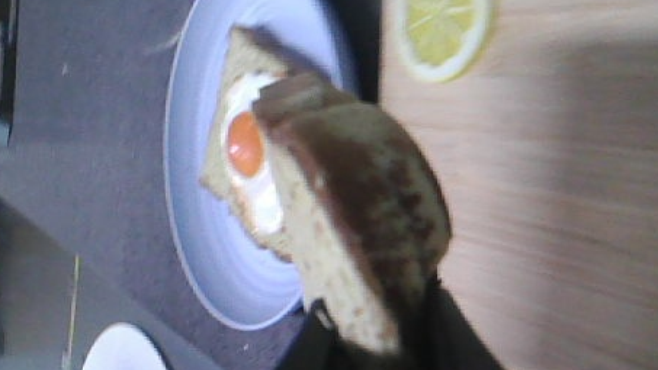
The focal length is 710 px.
(1) Please work out how wide the bread seen at [366, 216] is. Use inches. Format: JSON
Solution: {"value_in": 1.1}
(2) Along the viewing direction, how far away is the bread seen at [366, 216] in inches? Format: JSON
Solution: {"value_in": 3.9}
